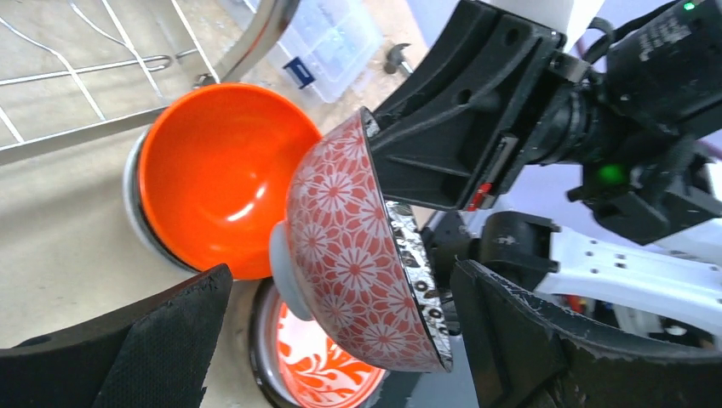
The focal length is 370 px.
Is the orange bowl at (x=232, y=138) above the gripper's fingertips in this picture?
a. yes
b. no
a
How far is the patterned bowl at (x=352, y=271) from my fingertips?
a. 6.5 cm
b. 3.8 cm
b
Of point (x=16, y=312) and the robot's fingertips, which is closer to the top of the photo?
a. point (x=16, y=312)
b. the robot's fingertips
b
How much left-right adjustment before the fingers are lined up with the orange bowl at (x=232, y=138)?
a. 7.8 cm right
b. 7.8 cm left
b
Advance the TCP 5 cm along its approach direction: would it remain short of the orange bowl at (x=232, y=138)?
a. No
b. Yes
b
